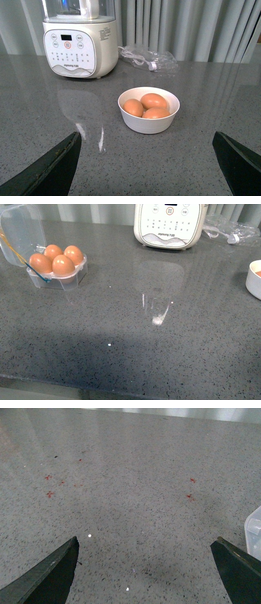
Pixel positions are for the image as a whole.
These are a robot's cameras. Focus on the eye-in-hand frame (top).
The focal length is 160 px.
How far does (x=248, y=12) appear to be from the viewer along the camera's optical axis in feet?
1.894

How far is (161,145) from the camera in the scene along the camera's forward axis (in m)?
0.280

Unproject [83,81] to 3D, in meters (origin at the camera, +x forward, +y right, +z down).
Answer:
(0.505, -0.147, -0.056)

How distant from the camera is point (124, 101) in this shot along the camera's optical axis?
1.097 feet

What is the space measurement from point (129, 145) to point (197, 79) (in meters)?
0.369

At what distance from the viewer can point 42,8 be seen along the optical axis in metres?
0.434

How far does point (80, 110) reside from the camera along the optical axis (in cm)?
37.0

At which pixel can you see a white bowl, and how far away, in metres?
(149, 122), 0.273 metres

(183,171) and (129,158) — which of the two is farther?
(129,158)

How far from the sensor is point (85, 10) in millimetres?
431

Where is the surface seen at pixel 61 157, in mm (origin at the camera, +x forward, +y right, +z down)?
(78, -34, 28)

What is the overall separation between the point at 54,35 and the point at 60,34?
0.019 m

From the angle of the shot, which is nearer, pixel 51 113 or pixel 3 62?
pixel 51 113

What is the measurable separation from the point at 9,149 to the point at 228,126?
15.85 inches

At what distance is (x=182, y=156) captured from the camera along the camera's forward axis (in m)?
0.260

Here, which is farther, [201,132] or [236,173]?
[201,132]

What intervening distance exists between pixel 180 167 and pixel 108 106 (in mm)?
209

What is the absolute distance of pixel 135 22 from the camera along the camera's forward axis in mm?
648
